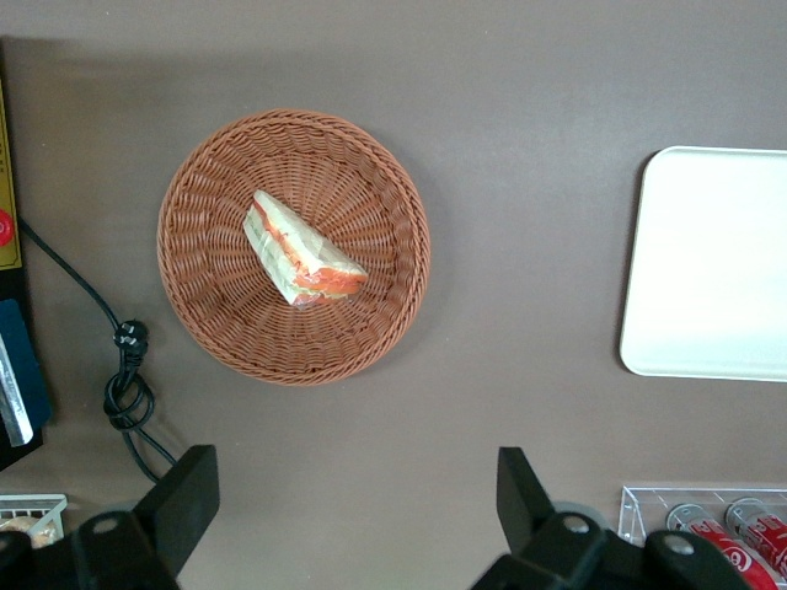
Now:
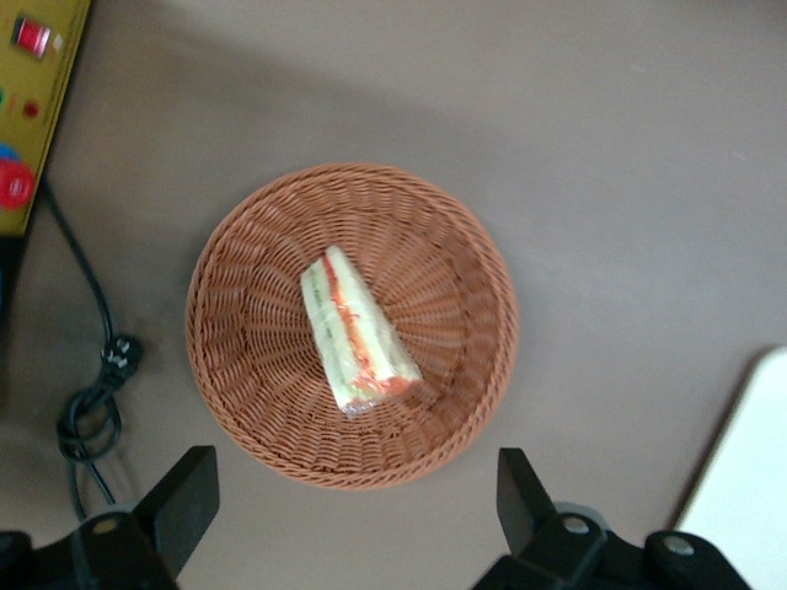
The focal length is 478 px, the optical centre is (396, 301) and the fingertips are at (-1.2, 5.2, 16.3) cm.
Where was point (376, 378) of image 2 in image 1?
[310, 272]
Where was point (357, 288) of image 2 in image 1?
[282, 214]
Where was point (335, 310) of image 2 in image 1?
[269, 236]
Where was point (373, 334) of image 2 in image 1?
[300, 242]
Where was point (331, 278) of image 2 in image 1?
[262, 215]
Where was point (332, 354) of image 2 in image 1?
[275, 269]
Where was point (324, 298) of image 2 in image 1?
[260, 232]
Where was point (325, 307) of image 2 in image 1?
[262, 238]
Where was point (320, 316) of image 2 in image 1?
[261, 246]
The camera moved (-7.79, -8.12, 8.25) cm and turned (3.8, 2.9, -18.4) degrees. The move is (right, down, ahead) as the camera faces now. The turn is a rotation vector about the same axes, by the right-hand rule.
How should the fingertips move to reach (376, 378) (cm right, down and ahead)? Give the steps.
Match in image 1: (310, 272)
Lens distortion: small
With the camera's turn undone = (310, 272) rotated by (-3.8, -2.9, 18.4) degrees = (294, 273)
Shift in y = 273 - 378 = -105 px
Pixels from centre = 273 - 301 = -28 px
Depth = (focal length * move down - pixels from centre * move ahead) / shift = (478 * (-8.12) - (-28) * 8.25) / (-105) = (-3881.36 - (-231)) / (-105) = -3650.36 / (-105) = 34.8 cm
Right of the camera = (x - centre x) * depth / focal length = (376 - 396) * 34.8 / 478 = -1.5 cm
Down from the camera = (y - centre y) * depth / focal length = (378 - 301) * 34.8 / 478 = 5.6 cm
From the fingertips = (right, down, depth) - fingertips = (-1.5, 5.6, 34.8) - (-1.2, 5.2, 16.3) = (-0.3, 0.4, 18.5) cm
Between the fingers? no
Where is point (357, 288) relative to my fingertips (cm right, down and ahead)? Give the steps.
Match in image 1: (282, 214)
Lens distortion: small
With the camera's turn undone = (282, 214) rotated by (-3.8, -2.9, 18.4) degrees = (287, 210)
Shift in y = 210 - 288 = -78 px
Pixels from centre = 210 - 301 = -91 px
Depth = (focal length * move down - pixels from centre * move ahead) / shift = (478 * (-8.12) - (-91) * 8.25) / (-78) = (-3881.36 - (-750.75)) / (-78) = -3130.61 / (-78) = 40.1 cm
Right of the camera = (x - centre x) * depth / focal length = (357 - 396) * 40.1 / 478 = -3.3 cm
Down from the camera = (y - centre y) * depth / focal length = (288 - 301) * 40.1 / 478 = -1.1 cm
From the fingertips = (right, down, depth) - fingertips = (-3.3, -1.1, 40.1) - (-1.2, 5.2, 16.3) = (-2.1, -6.3, 23.8) cm
Between the fingers? no
